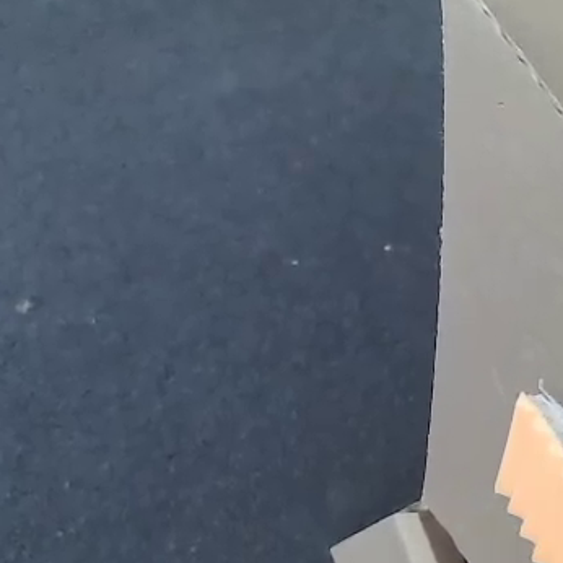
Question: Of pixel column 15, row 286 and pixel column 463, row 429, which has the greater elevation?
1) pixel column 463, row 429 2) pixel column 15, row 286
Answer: 1) pixel column 463, row 429

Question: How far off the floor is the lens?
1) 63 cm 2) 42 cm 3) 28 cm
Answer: 3) 28 cm

